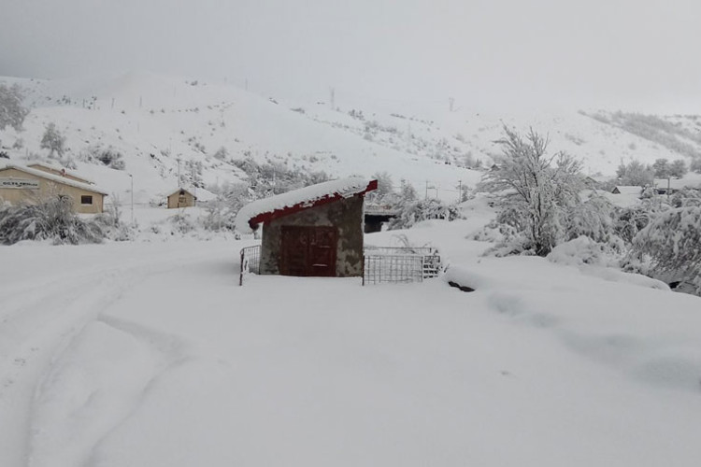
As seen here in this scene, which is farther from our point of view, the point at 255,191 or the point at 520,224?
the point at 255,191

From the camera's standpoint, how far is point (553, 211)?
674 inches

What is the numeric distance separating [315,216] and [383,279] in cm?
331

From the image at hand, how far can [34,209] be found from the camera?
24.6m

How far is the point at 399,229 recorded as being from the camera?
4056 centimetres

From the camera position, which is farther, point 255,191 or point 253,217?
point 255,191

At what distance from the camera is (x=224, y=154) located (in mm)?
79562

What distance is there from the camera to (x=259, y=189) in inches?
2256

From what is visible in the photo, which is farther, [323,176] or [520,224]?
[323,176]

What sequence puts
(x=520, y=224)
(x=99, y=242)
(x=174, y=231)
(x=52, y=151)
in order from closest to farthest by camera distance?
1. (x=520, y=224)
2. (x=99, y=242)
3. (x=174, y=231)
4. (x=52, y=151)

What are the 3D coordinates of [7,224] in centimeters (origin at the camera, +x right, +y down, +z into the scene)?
(-1911, -50, 2408)

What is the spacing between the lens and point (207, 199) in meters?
51.0

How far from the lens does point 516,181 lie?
18766 millimetres

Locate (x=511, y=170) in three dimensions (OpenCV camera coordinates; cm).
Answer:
(687, -269, 1841)

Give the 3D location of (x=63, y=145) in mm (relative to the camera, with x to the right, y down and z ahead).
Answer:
(-37615, -11560, 56500)

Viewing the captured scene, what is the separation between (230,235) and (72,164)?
1189 inches

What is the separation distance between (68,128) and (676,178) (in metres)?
92.4

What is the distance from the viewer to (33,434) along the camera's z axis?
470 cm

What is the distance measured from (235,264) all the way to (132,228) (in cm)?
1765

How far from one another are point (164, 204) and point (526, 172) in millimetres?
40246

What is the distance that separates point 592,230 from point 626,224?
18.6 feet

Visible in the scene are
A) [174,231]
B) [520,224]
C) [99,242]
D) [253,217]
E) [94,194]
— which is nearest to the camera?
[253,217]

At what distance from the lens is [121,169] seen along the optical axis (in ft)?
186
